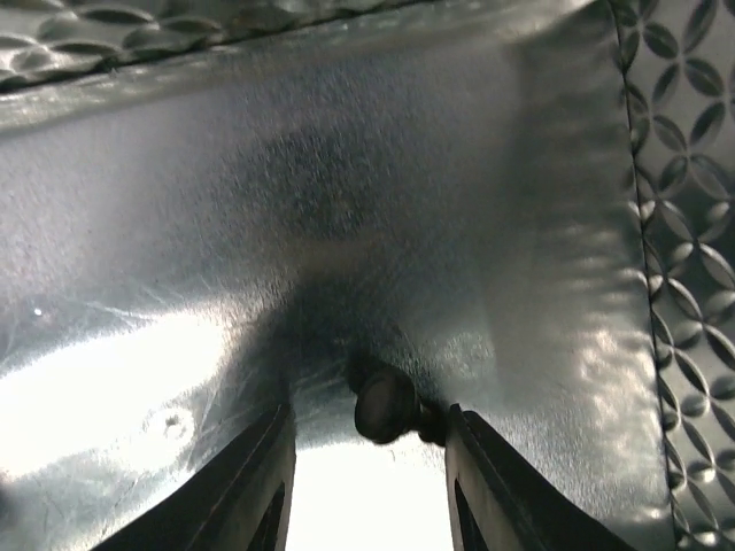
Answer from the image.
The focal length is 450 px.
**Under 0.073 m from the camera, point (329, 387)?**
no

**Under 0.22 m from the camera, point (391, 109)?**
yes

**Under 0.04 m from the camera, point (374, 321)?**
no

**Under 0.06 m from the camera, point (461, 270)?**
no

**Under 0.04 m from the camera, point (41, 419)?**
no

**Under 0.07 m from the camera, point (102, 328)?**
no

